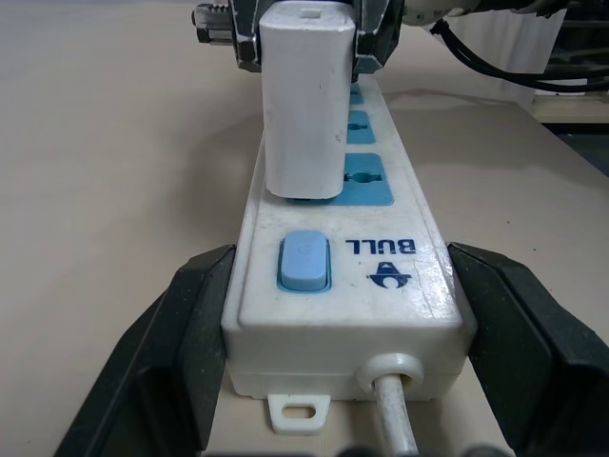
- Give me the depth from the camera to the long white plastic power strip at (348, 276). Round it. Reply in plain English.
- Around 4 inches.
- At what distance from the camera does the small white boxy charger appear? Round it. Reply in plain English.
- It's 4 inches away.
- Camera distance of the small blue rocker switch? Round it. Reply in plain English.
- Its depth is about 4 inches.
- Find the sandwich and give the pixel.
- I'd need a view that shows the sandwich, and this one doesn't.
